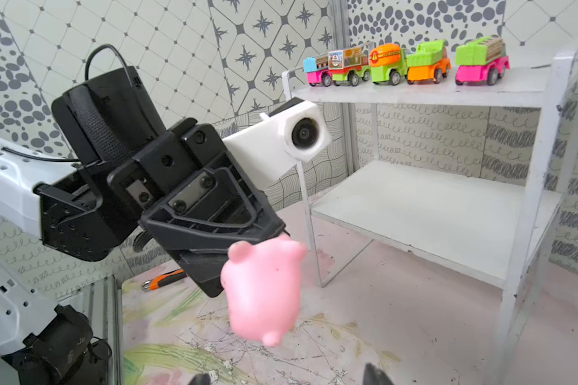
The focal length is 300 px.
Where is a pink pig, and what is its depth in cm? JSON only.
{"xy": [260, 276], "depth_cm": 12.0}
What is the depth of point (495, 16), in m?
0.493
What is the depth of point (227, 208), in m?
0.188
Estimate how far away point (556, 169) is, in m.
0.492
